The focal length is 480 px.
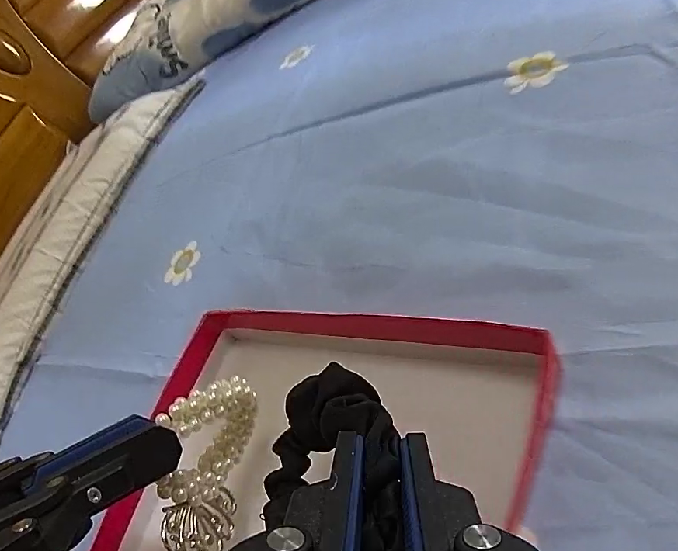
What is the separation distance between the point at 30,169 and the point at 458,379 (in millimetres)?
1048

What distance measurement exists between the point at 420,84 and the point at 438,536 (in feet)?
1.156

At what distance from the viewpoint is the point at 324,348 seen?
0.248 m

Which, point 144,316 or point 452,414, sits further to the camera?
point 144,316

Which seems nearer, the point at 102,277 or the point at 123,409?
the point at 123,409

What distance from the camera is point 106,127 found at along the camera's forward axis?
0.753 m

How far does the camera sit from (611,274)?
0.602ft

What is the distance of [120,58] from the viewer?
828 millimetres

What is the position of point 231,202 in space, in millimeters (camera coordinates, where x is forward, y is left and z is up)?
(421, 97, 67)

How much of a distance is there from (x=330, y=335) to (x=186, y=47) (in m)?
0.745

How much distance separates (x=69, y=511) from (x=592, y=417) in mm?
180

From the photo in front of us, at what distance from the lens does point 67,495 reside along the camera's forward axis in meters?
0.115

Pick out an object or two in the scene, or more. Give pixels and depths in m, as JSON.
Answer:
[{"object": "black scrunchie", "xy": [335, 403], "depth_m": 0.140}]

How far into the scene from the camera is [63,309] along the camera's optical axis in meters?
0.548

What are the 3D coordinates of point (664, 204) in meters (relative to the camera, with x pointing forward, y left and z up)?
(0.184, -0.150, 0.037)

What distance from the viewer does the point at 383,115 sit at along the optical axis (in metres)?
0.363

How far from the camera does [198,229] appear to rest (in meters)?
0.428

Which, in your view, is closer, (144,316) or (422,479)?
(422,479)
